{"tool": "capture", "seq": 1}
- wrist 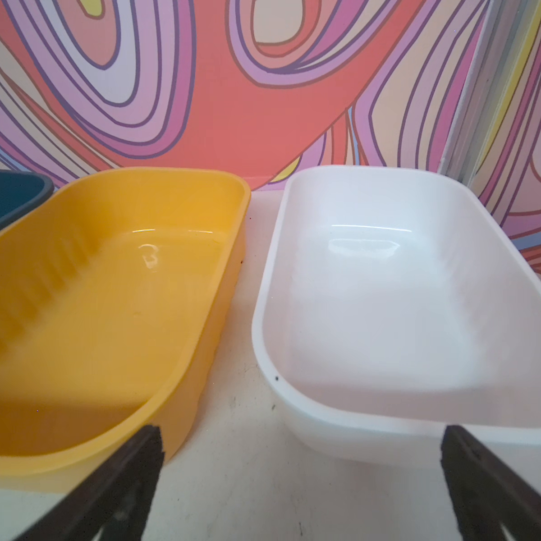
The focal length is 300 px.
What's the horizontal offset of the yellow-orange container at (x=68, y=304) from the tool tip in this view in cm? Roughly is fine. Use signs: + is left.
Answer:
+18
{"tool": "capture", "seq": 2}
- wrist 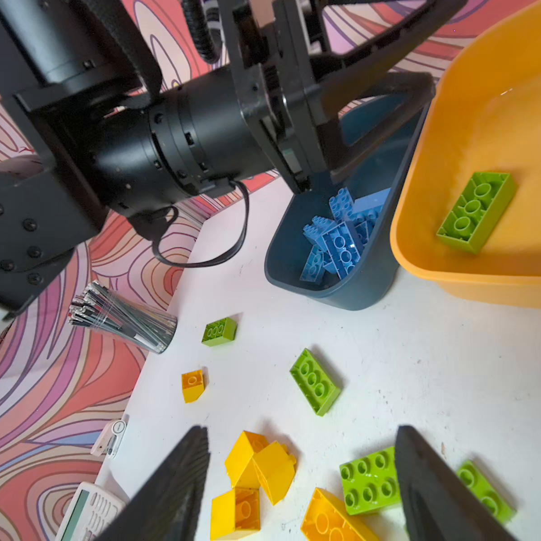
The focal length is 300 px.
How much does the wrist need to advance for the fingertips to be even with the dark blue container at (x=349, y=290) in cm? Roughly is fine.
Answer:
18
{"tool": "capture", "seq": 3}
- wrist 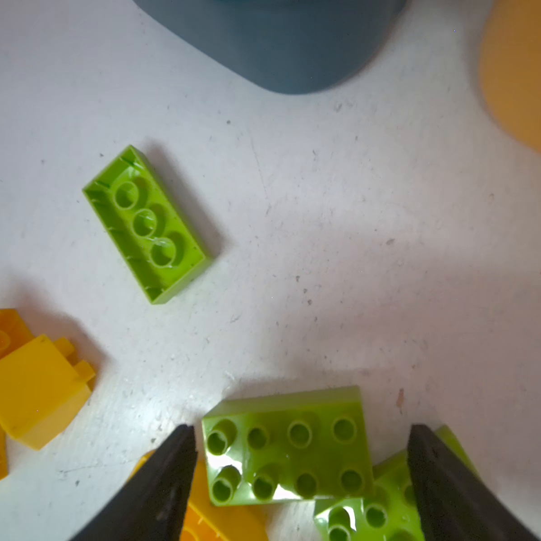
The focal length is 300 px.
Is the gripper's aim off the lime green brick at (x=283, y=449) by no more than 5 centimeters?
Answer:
yes
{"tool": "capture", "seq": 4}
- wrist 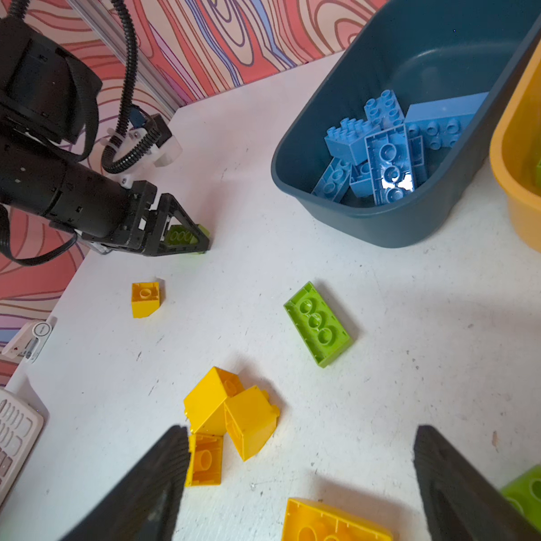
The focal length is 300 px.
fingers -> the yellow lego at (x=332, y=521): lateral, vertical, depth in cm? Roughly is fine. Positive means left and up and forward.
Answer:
[-2, -11, +3]
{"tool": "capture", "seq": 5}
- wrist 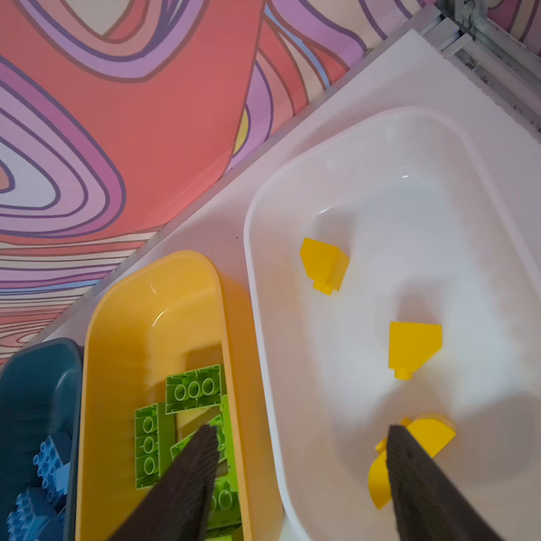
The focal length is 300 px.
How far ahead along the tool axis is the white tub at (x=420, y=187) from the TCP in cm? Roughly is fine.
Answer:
18
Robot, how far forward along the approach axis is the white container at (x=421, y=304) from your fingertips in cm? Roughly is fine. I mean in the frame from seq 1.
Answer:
15
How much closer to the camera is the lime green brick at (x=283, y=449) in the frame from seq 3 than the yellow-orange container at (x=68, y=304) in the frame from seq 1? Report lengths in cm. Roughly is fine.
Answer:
13
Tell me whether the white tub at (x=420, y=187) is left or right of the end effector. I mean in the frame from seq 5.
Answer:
right
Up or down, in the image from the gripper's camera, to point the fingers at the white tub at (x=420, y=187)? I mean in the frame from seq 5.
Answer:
up
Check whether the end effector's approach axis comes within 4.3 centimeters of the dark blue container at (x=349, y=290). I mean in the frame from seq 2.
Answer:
no
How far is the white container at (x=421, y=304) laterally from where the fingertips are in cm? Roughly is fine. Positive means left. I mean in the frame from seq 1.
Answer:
-11
